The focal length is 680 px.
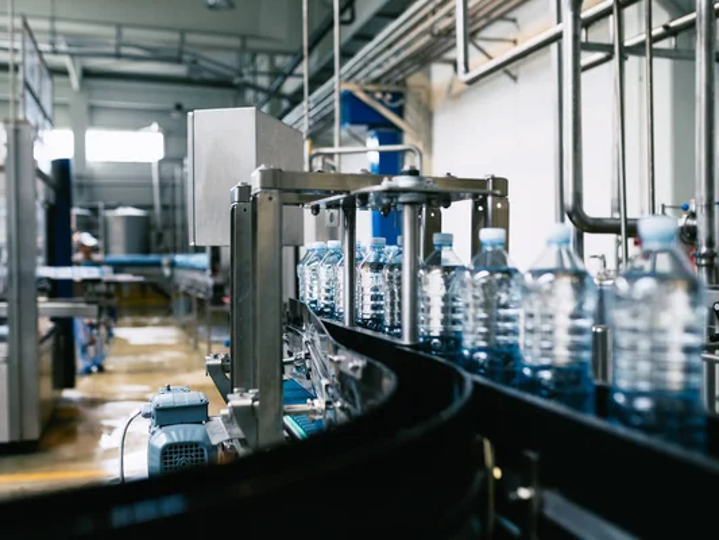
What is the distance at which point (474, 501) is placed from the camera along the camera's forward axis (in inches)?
31.1

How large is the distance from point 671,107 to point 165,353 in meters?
5.20

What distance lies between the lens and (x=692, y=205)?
8.60 feet

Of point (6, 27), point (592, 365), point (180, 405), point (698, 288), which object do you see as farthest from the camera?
point (6, 27)

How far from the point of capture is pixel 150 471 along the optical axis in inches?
68.2

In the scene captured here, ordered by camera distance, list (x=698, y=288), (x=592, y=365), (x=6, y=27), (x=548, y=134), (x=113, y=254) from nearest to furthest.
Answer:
1. (x=698, y=288)
2. (x=592, y=365)
3. (x=548, y=134)
4. (x=6, y=27)
5. (x=113, y=254)

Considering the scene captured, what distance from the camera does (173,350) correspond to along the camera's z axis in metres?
6.99

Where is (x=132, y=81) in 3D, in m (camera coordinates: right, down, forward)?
(-3.56, -2.96, 10.77)

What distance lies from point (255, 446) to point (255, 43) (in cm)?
686

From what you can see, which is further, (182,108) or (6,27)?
(182,108)

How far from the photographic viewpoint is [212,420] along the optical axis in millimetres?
1939

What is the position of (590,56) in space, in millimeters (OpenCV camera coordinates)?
(1151, -1067, 3408)

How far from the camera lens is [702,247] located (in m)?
1.78

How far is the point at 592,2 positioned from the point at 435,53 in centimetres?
125

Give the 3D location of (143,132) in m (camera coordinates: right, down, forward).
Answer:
(-3.67, -2.33, 11.67)

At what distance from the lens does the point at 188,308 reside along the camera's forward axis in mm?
10044

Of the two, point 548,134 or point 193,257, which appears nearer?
point 548,134

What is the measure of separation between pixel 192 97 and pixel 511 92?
8203 millimetres

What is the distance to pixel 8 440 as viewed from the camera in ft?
12.0

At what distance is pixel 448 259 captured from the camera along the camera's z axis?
1.47 m

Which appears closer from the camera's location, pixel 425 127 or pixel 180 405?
pixel 180 405

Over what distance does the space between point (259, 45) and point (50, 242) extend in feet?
11.4

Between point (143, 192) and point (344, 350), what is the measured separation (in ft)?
39.3
